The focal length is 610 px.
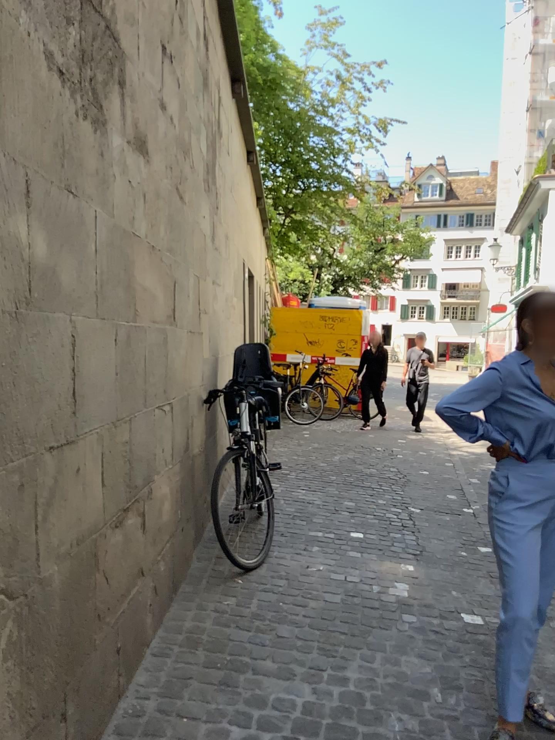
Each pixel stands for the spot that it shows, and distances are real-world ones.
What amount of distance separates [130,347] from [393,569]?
227 centimetres

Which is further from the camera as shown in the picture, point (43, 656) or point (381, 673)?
point (381, 673)

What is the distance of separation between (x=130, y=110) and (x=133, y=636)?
6.68 feet

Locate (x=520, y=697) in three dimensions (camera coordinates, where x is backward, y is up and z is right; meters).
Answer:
(-2.12, -1.13, 0.83)

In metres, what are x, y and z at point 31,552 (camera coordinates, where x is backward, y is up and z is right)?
(-1.52, -0.46, -0.61)

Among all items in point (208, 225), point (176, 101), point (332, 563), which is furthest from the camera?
point (208, 225)

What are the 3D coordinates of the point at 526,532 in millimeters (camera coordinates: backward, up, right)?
(-2115, -565, 852)

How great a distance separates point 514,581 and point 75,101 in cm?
207

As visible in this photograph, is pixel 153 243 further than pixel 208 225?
No

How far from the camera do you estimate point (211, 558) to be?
3643 millimetres

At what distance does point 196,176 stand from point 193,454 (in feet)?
5.85

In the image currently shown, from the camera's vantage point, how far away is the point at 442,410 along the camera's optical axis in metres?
2.10

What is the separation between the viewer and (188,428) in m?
3.62

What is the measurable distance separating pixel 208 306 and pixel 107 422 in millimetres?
2468

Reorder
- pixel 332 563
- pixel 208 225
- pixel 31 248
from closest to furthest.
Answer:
pixel 31 248 < pixel 332 563 < pixel 208 225

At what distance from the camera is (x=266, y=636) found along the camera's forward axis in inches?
108

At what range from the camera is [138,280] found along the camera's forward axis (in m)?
2.46

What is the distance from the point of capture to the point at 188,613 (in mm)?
2877

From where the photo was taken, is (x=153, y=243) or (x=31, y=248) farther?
(x=153, y=243)

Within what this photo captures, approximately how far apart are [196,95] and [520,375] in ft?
9.33

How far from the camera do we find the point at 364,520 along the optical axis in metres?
4.73

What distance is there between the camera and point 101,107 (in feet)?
6.66

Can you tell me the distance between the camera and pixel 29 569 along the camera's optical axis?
1.50 metres
